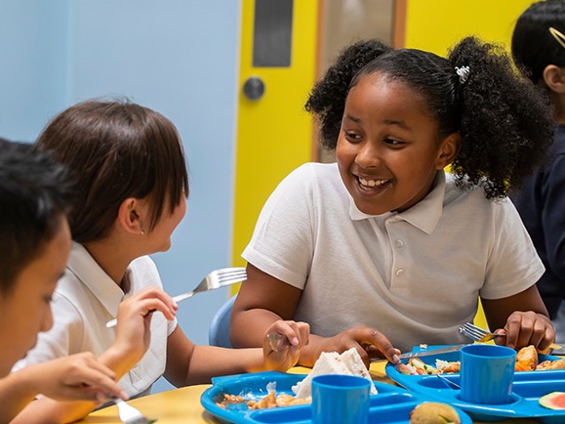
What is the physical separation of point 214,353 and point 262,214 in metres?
0.35

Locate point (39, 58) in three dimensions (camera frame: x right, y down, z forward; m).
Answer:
(-0.96, -0.61, 3.55)

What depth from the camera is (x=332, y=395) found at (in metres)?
1.11

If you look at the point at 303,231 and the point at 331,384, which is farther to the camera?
the point at 303,231

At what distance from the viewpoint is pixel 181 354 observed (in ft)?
5.48

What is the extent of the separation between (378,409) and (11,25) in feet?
8.69

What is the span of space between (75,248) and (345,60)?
87cm

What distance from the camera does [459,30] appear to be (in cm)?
370

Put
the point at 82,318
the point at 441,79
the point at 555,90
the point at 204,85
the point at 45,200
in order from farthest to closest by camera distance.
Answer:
1. the point at 204,85
2. the point at 555,90
3. the point at 441,79
4. the point at 82,318
5. the point at 45,200

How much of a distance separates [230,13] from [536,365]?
2477 millimetres

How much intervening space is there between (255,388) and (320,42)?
2531 mm

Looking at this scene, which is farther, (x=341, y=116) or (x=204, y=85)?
(x=204, y=85)

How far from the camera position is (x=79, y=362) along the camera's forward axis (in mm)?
1077

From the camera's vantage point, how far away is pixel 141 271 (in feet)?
5.50

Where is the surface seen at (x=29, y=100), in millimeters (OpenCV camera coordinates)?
(-994, -439, 3521)

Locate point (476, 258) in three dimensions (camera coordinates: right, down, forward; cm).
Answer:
(41, 10, 187)

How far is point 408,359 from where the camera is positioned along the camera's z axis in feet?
5.06

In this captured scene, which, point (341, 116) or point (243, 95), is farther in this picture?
point (243, 95)

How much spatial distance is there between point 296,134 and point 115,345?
101 inches

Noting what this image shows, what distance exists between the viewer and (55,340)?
1.28 metres

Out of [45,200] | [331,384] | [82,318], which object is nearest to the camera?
[45,200]

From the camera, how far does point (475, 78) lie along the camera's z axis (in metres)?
1.85

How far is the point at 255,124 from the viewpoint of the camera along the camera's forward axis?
12.4ft
